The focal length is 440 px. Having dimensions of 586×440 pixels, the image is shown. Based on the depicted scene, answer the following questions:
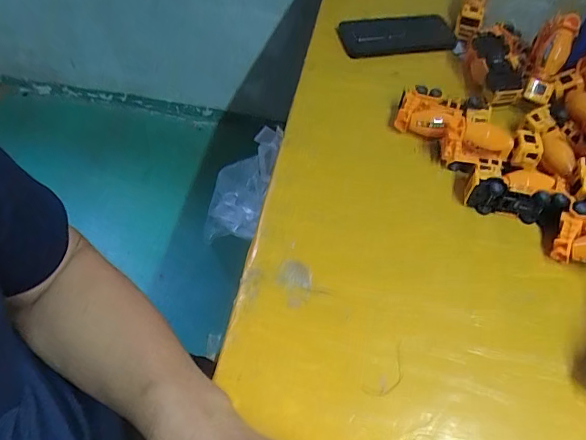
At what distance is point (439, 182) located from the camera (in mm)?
499

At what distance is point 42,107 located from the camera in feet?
5.145

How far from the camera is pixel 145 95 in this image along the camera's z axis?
1.508m

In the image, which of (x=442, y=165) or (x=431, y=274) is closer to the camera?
(x=431, y=274)

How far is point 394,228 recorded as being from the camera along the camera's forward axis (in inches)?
17.50

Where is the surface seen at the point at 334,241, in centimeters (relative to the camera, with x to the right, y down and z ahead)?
(4.1, 2.1, 43.9)

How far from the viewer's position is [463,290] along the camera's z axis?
412 mm

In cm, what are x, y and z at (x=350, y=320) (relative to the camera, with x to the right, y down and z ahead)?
(5.2, 9.0, 39.3)

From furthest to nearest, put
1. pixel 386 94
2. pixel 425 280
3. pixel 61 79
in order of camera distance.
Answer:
pixel 61 79
pixel 386 94
pixel 425 280

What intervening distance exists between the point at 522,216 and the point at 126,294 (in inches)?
15.84

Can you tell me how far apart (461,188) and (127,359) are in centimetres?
37.9

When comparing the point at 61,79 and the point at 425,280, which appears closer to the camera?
the point at 425,280

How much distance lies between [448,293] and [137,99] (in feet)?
4.565

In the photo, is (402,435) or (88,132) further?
(88,132)

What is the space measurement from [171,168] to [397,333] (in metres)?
1.294

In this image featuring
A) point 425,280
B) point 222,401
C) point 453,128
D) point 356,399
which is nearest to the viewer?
point 222,401

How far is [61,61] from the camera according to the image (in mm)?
1490

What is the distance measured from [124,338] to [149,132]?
1.326m

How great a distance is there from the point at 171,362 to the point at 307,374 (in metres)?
0.112

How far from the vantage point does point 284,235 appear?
44.9 cm

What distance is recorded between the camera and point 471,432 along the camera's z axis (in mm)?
344

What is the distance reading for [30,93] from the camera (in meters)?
1.553

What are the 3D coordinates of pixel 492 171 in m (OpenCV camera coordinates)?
(0.217, -0.052, 0.478)
